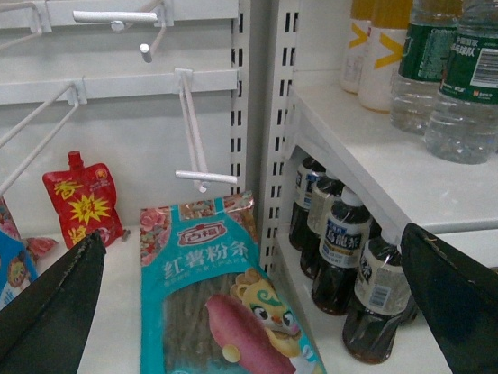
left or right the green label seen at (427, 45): right
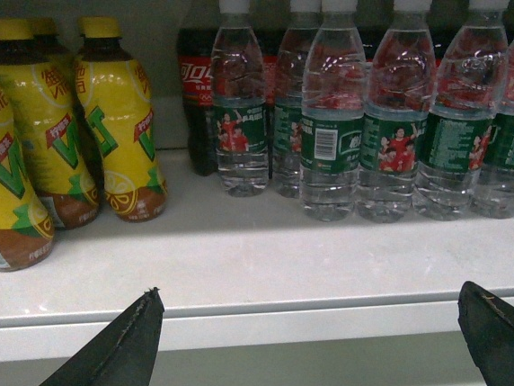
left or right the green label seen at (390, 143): right
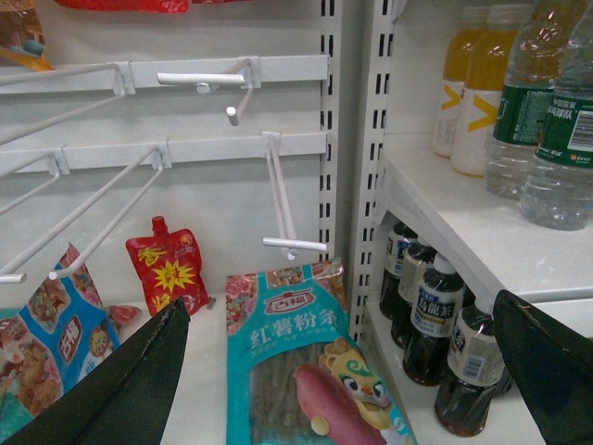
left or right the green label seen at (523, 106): right
